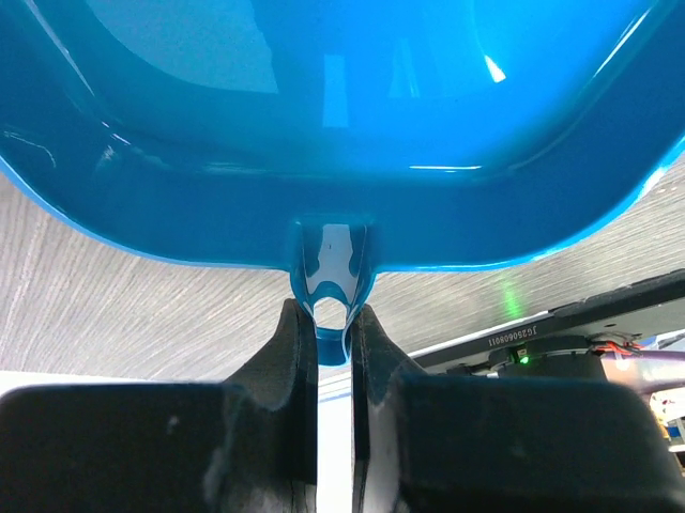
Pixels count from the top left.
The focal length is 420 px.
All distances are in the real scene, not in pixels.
What distance is there between the point at (420, 451) and the point at (153, 333)? Roughly is fine. Answer: Approximately 0.22m
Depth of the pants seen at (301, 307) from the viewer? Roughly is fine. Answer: Not visible
Do you see a blue dustpan anywhere? Answer: Yes
